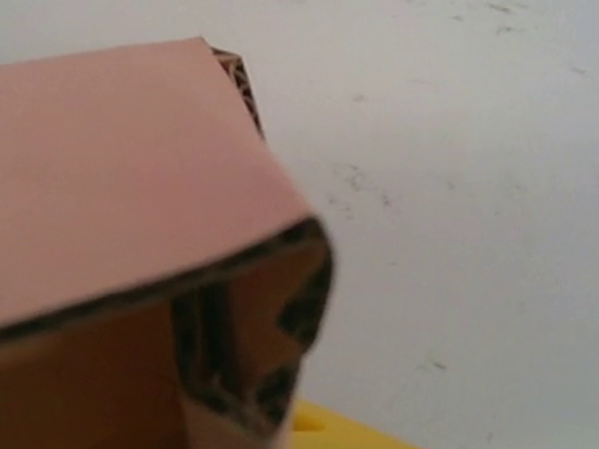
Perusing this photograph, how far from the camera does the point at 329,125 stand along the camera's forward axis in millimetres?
273

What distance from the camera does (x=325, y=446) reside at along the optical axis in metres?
0.077

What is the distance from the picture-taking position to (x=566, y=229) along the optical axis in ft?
0.973

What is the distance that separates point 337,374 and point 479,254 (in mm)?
87

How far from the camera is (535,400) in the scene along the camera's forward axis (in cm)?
25.3

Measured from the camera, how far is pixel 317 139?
0.877 feet

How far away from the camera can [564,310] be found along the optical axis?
0.906ft

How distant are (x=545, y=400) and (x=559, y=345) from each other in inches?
0.99

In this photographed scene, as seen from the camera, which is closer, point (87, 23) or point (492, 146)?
point (87, 23)

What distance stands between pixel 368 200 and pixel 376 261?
1.05 inches

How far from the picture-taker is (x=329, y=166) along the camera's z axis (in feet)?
0.864

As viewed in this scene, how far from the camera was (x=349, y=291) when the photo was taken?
9.54 inches

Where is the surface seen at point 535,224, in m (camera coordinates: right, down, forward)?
(0.104, -0.001, 0.291)

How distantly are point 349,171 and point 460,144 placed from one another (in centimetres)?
6.2

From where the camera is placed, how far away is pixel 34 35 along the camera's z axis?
237 millimetres

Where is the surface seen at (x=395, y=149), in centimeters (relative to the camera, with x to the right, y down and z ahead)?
(4.1, -3.3, 28.1)

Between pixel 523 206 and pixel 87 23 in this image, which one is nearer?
pixel 87 23

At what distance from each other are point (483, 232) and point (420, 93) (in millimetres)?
72

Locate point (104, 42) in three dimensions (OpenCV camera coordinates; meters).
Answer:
(-0.081, -0.076, 0.248)

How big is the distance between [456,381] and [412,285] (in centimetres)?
3.8
